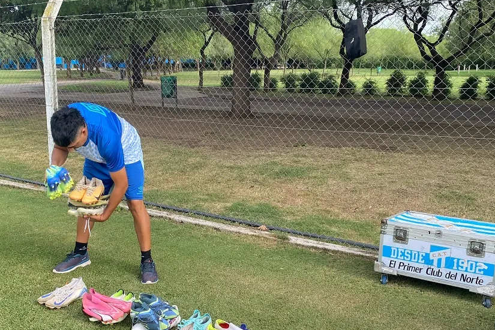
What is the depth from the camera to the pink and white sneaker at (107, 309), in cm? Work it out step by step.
Opposite edges: (83, 297), (124, 318)
Physical span across the line of sight: about 30.4 cm
Apparent span = sqrt((124 - 83)^2 + (318 - 297)^2) = 46 px
Focal length: about 480 px
Depth = focal length * physical span / apparent span = 480 * 30.4 / 46 = 317.2 cm
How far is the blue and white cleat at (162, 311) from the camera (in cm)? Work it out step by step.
Opposite edges: (140, 293), (177, 324)
Physical span across the line of sight: about 30.8 cm
Apparent span = sqrt((177 - 140)^2 + (324 - 293)^2) = 48 px
Depth = focal length * physical span / apparent span = 480 * 30.8 / 48 = 308.0 cm
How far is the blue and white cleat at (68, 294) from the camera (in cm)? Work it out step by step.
Opposite edges: (49, 307), (84, 283)
Physical span across the line of sight: about 30.2 cm
Apparent span = sqrt((84 - 49)^2 + (307 - 283)^2) = 42 px
Depth = focal length * physical span / apparent span = 480 * 30.2 / 42 = 345.1 cm
